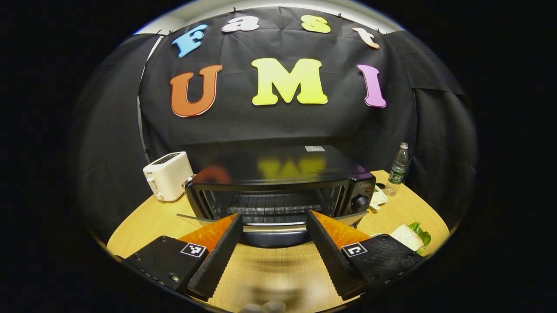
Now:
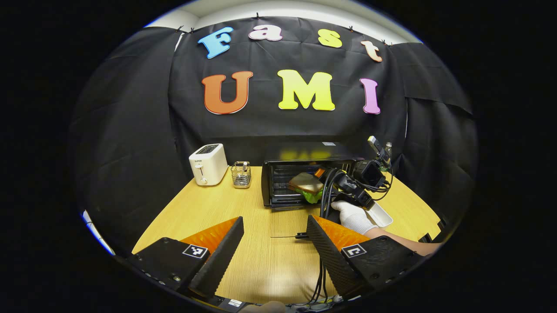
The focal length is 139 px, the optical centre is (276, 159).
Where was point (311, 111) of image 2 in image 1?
[296, 106]
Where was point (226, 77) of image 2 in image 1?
[194, 74]
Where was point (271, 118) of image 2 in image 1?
[244, 118]
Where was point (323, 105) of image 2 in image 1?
[312, 97]
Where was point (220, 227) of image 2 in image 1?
on the gripper
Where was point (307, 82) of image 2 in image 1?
[289, 71]
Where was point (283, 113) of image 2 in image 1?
[259, 110]
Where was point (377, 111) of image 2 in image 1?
[383, 104]
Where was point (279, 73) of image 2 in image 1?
[254, 63]
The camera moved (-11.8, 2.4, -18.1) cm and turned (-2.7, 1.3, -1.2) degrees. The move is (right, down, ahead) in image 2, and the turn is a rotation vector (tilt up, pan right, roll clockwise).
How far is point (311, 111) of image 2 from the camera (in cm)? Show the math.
Same point in image 1: (296, 106)
Lens distortion: too large to triangulate
Depth by eye ≈ 70.9 cm
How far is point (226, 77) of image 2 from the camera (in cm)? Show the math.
Same point in image 1: (194, 74)
Lens distortion: too large to triangulate
Depth by eye ≈ 60.6 cm
